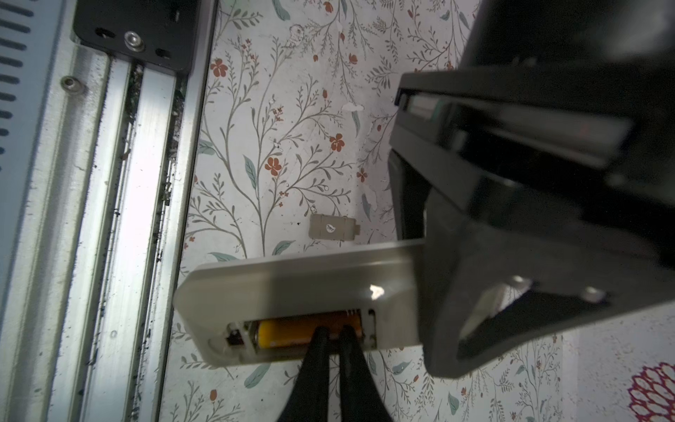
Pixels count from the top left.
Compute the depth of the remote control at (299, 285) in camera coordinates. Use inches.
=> 3 inches
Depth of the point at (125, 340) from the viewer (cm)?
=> 18 centimetres
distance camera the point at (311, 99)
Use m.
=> 0.25 metres
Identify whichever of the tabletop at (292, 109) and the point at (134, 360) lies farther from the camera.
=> the tabletop at (292, 109)
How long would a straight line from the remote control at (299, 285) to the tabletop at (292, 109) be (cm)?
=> 20 centimetres
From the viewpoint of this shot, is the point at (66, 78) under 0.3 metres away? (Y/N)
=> Y
